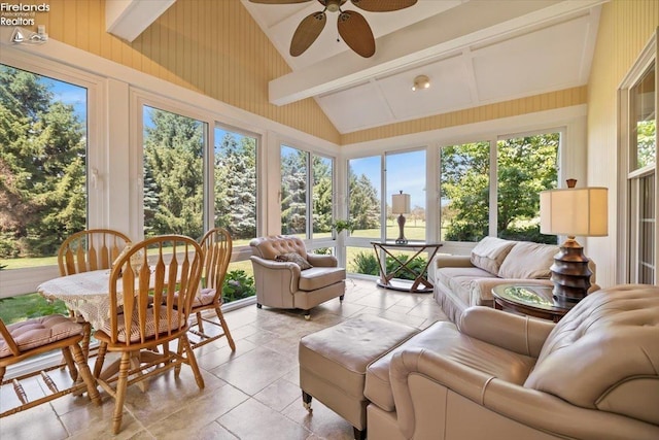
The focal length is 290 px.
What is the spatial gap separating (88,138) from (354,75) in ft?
9.18

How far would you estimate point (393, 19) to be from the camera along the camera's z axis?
131 inches

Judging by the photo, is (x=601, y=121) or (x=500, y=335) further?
(x=601, y=121)

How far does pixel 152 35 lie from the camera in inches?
115

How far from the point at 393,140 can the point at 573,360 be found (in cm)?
458

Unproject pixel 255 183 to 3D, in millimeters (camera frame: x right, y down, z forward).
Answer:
(-1064, -521, 4176)

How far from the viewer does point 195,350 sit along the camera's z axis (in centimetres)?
259

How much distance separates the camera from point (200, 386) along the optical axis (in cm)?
199

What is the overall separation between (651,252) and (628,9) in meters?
1.88

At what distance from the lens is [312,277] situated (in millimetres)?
3387

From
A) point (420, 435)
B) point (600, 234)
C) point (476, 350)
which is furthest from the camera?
point (600, 234)

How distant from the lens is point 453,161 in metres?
4.57

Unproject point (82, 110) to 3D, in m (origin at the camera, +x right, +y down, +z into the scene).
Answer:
(-2.15, -0.95, 2.52)

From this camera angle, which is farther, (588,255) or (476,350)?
(588,255)

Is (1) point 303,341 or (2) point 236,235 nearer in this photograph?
(1) point 303,341

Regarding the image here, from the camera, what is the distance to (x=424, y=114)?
470cm

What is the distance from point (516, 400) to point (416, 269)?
421 centimetres

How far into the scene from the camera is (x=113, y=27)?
255 centimetres

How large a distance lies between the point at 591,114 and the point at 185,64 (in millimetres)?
4712

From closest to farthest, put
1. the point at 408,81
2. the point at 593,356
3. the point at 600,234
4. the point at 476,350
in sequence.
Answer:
the point at 593,356
the point at 476,350
the point at 600,234
the point at 408,81

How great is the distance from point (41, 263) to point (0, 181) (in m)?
0.66

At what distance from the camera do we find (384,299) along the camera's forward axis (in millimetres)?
4113

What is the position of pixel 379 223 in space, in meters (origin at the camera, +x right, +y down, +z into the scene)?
(0.93, 0.06, 5.37)
